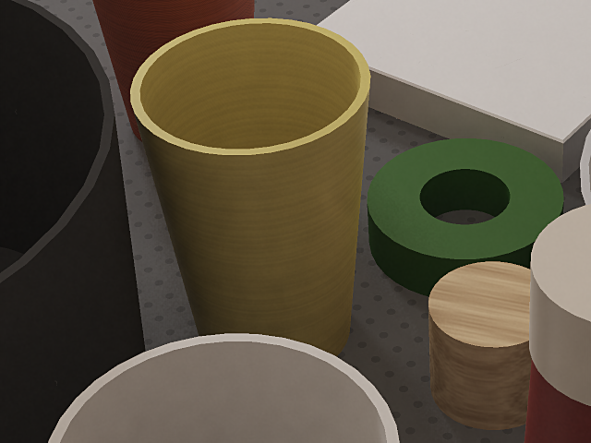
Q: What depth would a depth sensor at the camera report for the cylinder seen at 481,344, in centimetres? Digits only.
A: 53.4
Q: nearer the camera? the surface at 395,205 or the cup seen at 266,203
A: cup seen at 266,203
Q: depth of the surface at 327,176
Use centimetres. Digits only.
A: 52.3
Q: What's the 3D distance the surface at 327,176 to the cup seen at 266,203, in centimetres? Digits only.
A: 2.0
